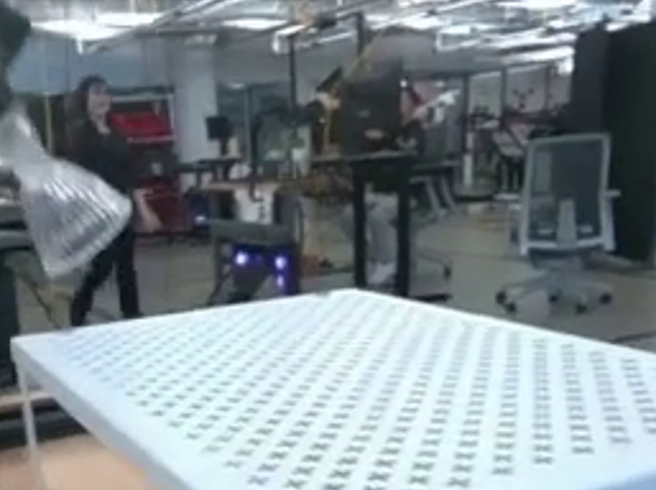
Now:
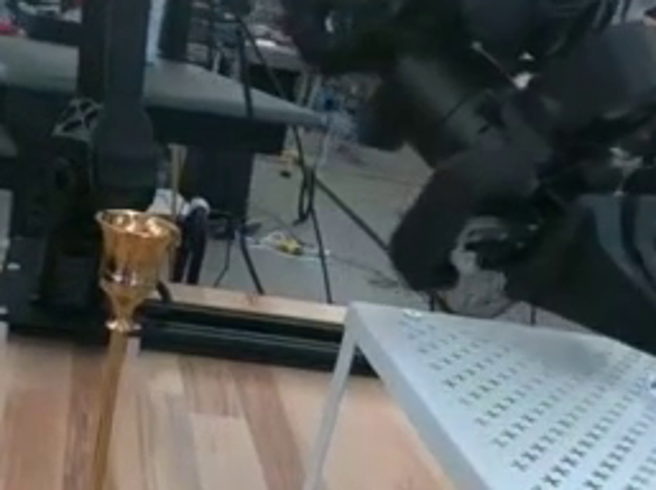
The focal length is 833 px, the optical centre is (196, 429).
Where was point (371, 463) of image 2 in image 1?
out of view
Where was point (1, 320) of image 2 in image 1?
out of view
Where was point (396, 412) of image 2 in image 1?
hidden
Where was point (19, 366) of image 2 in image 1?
out of view
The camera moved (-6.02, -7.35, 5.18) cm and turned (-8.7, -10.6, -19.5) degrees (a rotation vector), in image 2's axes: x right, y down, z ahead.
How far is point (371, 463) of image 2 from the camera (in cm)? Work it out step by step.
Match in image 1: out of view, so can't triangulate
Depth by eye: about 58.6 cm
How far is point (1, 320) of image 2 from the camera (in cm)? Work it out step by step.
Match in image 1: out of view, so can't triangulate
Depth by eye: about 65.3 cm
